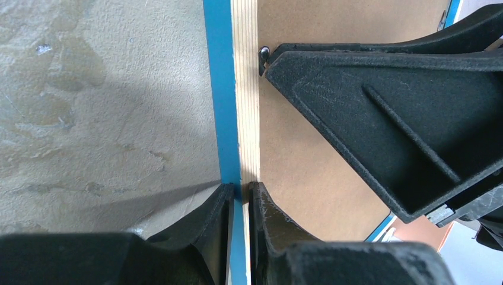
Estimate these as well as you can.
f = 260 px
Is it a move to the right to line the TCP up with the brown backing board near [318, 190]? Yes.
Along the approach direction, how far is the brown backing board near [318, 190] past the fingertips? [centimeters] 4.6 cm.
